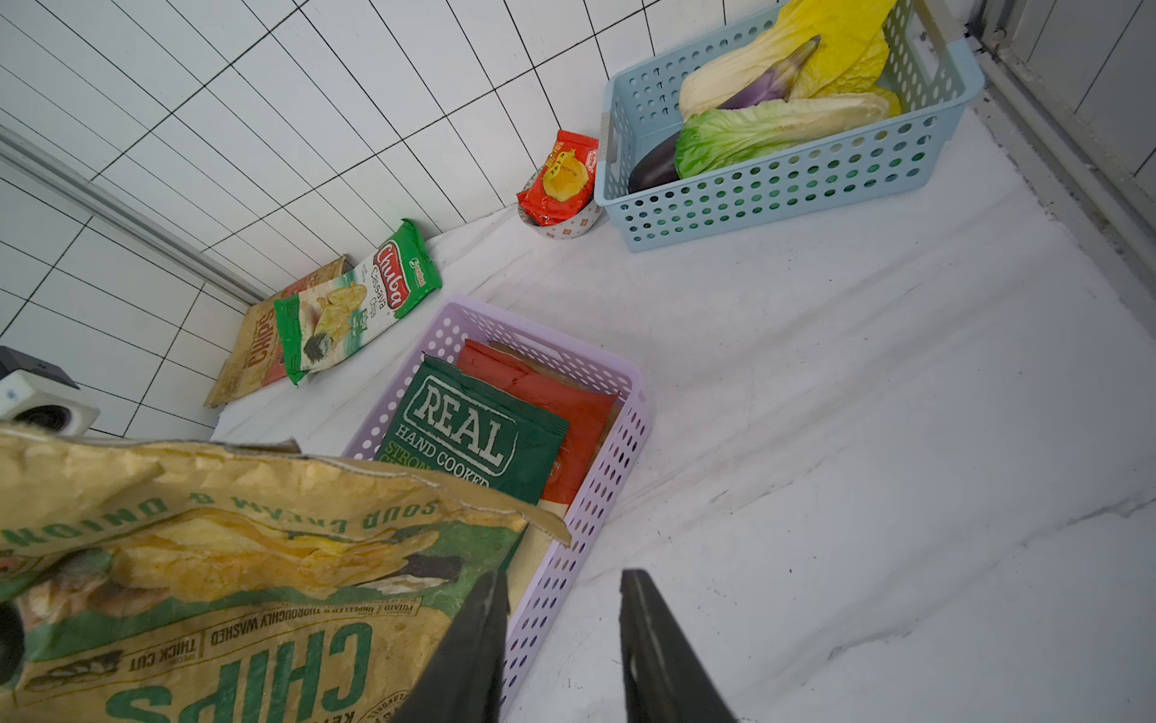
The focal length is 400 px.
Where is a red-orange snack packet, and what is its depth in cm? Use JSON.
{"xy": [560, 194], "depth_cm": 48.9}
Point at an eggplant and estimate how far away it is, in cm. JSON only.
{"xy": [656, 172], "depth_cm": 44.0}
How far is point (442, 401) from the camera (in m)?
0.388
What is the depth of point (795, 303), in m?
0.360
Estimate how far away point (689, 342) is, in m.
0.389
